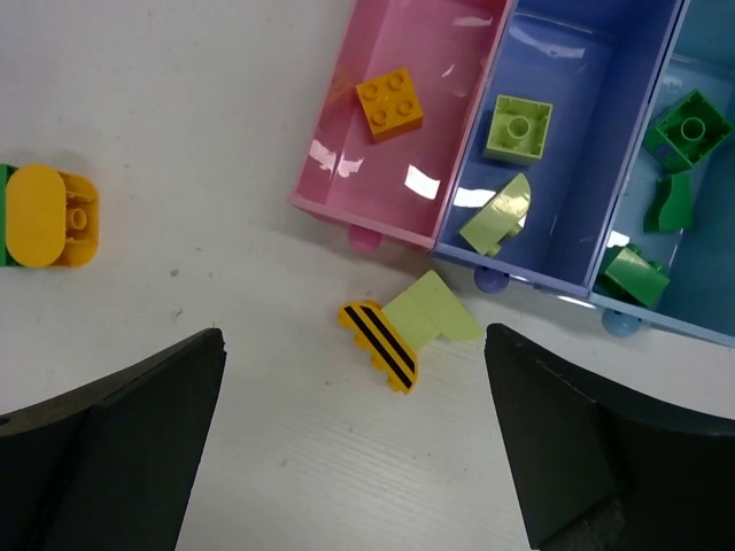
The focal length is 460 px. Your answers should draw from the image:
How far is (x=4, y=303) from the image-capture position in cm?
30.6

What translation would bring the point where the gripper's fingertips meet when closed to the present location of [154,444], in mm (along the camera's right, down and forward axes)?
(-43, 18, -48)

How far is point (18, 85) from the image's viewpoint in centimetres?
30.4

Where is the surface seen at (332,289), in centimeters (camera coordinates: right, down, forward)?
(-2.4, 0.7, 29.2)

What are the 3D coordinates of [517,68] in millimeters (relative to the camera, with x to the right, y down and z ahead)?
(92, -131, 279)

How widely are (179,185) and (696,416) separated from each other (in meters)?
0.299

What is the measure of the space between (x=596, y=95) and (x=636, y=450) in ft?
0.888

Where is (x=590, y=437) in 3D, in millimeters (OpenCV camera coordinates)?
(38, 28, 78)

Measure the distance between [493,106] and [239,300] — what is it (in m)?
0.202

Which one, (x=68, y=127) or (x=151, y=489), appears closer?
(x=151, y=489)

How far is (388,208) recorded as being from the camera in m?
0.286

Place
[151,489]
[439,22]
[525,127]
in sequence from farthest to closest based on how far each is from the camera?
1. [439,22]
2. [525,127]
3. [151,489]

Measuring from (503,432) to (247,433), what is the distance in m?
0.211

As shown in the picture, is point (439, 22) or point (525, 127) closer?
point (525, 127)

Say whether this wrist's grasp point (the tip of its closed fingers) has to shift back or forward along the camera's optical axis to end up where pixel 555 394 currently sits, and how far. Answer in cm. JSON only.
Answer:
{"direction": "back", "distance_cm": 5.6}

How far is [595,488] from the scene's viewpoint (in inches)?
3.03

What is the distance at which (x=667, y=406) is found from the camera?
0.081 m

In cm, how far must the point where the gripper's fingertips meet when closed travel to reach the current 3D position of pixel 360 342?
11.3

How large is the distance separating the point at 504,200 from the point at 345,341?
0.426 ft

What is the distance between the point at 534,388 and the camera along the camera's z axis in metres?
0.104

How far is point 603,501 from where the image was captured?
0.074 m

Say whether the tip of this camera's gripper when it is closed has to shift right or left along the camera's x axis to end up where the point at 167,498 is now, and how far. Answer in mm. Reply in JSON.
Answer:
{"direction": "left", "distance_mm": 43}

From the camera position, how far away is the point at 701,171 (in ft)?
0.888

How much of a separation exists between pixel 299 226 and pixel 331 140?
0.063 metres

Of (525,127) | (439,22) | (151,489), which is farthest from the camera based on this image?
(439,22)

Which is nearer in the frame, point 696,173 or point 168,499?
point 168,499

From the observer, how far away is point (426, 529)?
289 millimetres
